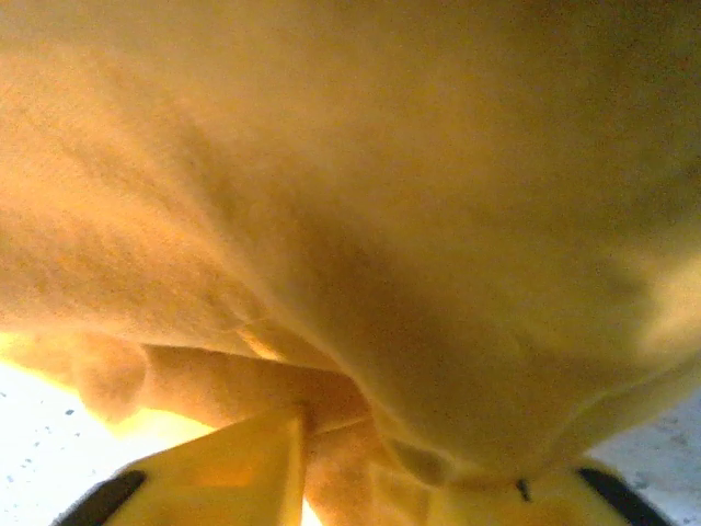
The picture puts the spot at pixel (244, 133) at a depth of 8.7cm.
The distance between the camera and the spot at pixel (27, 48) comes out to 8.3cm.
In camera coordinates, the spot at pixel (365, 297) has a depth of 9.0cm.
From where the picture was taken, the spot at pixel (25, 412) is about 15.2cm away.
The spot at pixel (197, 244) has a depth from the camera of 9.7cm.
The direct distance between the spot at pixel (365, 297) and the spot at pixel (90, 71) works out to 7.2cm.
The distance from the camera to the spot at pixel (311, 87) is 8.3cm.
